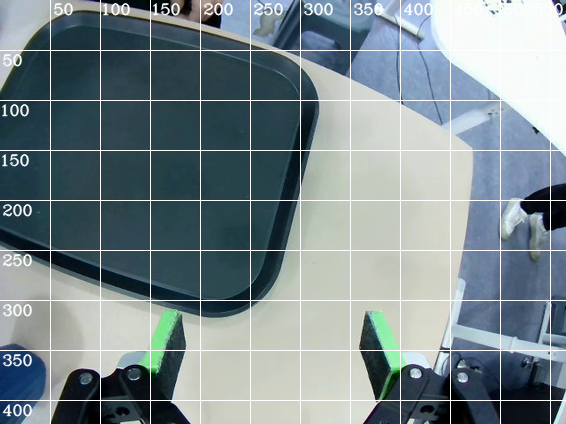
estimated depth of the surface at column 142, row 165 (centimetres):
27.1
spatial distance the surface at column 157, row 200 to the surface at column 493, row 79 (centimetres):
53.4
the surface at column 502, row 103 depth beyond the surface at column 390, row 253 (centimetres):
24.0
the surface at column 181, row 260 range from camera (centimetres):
27.2
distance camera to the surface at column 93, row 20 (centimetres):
26.1
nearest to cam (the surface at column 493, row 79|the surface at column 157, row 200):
surface at column 157, row 200
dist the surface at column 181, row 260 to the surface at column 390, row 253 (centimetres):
21.3
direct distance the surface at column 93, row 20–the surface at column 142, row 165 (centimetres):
19.4
